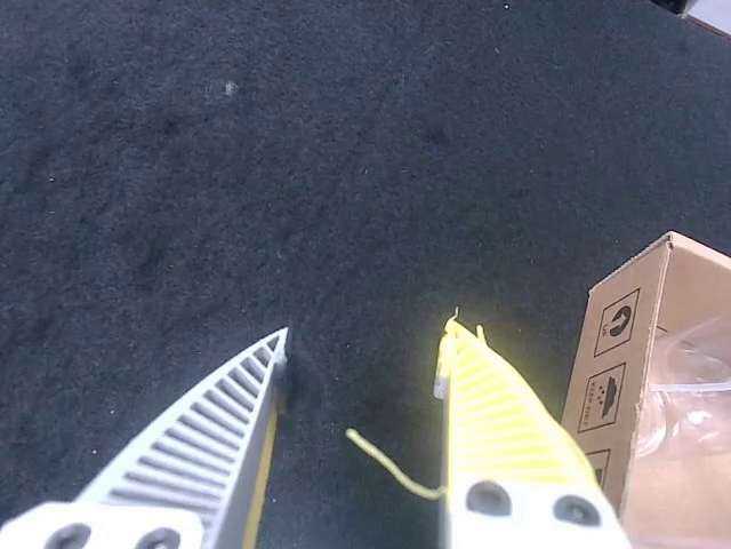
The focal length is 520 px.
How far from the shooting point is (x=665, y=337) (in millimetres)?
221

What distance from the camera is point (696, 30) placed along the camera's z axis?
31.5cm

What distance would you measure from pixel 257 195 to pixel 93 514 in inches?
6.54

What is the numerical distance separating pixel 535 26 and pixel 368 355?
214 mm

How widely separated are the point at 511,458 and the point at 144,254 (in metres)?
0.16

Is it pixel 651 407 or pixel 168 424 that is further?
pixel 651 407

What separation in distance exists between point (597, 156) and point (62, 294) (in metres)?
0.25

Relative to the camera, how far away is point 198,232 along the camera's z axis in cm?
21.4

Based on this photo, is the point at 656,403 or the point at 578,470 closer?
the point at 578,470

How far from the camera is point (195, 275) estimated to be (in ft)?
0.68

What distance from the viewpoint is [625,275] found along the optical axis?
0.21 meters

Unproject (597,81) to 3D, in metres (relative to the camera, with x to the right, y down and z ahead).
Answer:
(0.135, -0.100, 0.285)

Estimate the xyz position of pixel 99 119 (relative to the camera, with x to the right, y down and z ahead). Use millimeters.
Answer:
(-110, -63, 226)

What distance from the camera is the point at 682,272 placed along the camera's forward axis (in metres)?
0.20

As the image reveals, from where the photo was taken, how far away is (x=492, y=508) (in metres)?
0.08

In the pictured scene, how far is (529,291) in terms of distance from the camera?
229 mm

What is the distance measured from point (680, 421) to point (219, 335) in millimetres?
187

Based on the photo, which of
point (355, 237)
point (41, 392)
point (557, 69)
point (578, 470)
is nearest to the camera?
point (578, 470)

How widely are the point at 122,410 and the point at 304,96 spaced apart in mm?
158

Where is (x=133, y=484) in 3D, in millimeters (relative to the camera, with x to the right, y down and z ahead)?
(-35, 35, 82)

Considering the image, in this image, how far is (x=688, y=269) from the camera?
0.19 m

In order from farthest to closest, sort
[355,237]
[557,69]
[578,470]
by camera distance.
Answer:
[557,69] → [355,237] → [578,470]

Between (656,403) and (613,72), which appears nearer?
(656,403)
